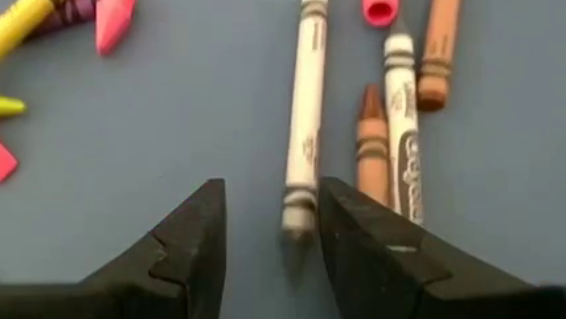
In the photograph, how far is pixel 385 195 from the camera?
0.117 m

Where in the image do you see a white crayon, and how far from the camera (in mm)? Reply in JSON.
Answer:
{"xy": [306, 94], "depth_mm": 125}

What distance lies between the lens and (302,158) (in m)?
0.119

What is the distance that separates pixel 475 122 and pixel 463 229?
32 millimetres

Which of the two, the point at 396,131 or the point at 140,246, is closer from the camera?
the point at 140,246

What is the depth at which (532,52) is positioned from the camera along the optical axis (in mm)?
142

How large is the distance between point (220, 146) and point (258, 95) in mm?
20

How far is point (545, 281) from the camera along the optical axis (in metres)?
0.119

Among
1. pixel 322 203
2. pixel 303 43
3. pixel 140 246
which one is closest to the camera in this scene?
pixel 140 246

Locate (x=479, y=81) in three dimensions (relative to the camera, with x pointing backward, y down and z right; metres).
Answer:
(-0.137, -0.024, 0.059)

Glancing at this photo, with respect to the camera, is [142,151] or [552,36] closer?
[142,151]

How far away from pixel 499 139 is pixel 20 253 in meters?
0.138

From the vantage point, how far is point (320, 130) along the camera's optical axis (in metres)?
0.128

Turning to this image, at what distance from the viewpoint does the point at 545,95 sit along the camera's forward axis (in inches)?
5.38

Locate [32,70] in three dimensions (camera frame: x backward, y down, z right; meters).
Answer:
(-0.128, -0.028, -0.081)

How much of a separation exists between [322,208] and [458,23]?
0.268 ft

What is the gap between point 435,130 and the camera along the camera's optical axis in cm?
13.1

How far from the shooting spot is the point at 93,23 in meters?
0.136
